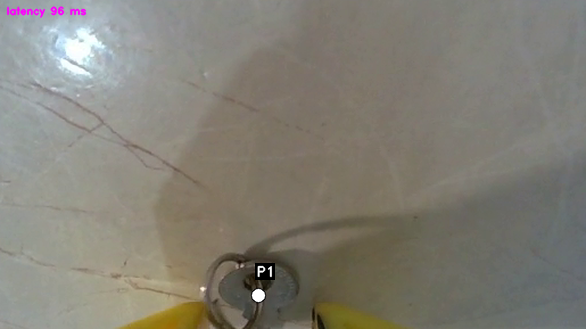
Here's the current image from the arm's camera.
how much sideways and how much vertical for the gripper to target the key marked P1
0.0 inches left; 0.3 inches up
